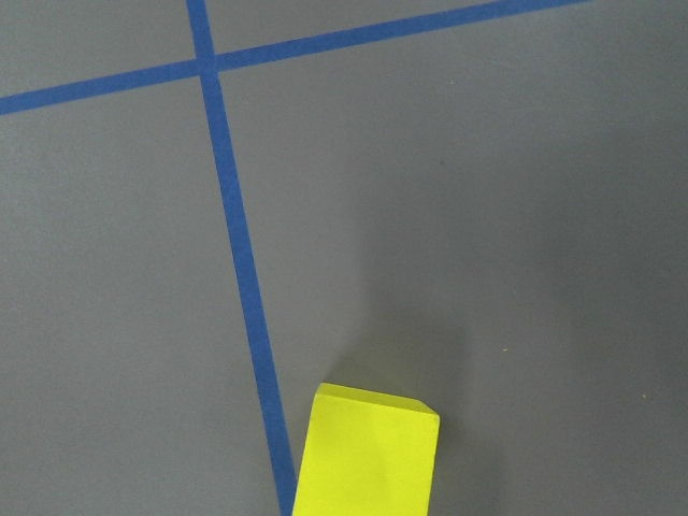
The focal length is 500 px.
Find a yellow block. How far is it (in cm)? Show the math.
Pixel: (371, 441)
Opposite edges: (304, 448), (432, 470)
Size in pixels = sqrt((432 - 304)**2 + (470 - 448)**2) = 130 px
True size ~ 5.0 cm
Depth = focal length * true size / size in pixels = 500 * 5.0 / 130 = 19.2 cm
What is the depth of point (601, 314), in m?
0.25
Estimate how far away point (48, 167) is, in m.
0.26
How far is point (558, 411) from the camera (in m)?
0.25
